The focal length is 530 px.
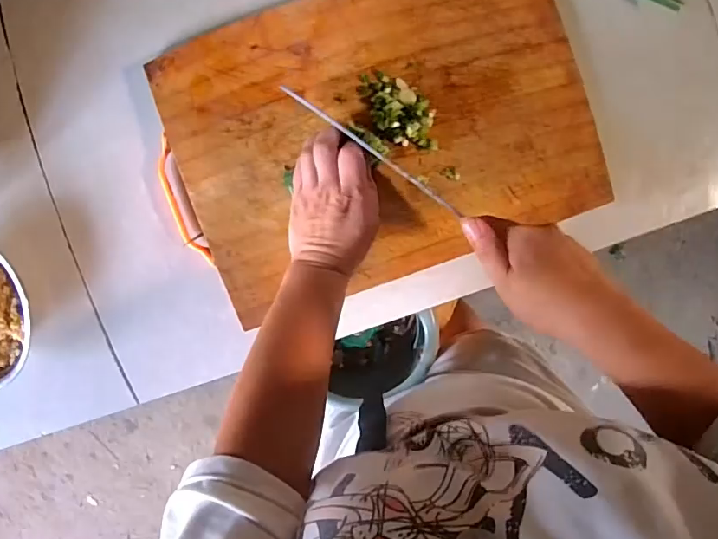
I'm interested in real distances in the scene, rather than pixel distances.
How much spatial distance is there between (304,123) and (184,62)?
0.423ft

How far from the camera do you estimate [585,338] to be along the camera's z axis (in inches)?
12.55

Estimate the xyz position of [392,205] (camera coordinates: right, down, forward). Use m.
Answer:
(0.031, -0.059, 0.490)

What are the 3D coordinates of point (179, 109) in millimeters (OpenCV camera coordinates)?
(-164, -150, 458)

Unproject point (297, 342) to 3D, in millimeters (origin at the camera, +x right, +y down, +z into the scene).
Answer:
(-46, 55, 395)

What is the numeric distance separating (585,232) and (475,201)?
0.147 metres

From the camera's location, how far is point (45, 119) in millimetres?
469

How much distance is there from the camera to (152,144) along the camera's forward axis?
481mm

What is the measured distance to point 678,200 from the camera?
0.533m

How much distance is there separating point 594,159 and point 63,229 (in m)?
0.547

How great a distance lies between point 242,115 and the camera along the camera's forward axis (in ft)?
1.525

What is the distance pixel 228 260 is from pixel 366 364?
321 millimetres

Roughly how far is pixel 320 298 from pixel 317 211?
0.077 metres

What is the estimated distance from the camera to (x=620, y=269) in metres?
1.349

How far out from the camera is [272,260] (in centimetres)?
49.5

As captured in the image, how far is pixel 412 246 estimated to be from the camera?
0.499 meters

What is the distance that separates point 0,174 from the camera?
1.532 ft
